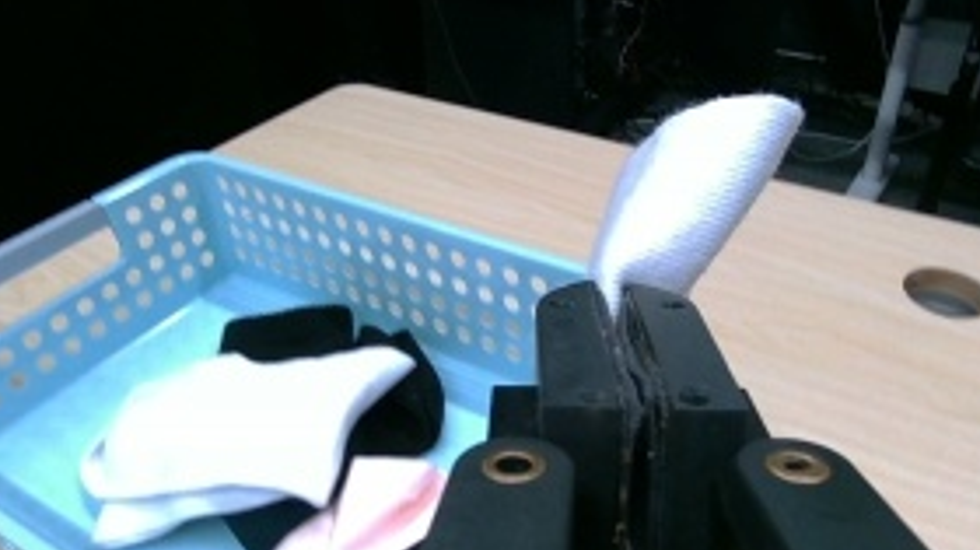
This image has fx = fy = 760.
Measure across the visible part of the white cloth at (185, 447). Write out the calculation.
True size ≈ 13.4 cm
Endpoints: (81, 468), (363, 412)
Size in pixels = √((363 - 81)² + (468 - 412)²) = 288 px
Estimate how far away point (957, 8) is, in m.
1.631
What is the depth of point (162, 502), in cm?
31.7
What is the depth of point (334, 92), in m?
0.711
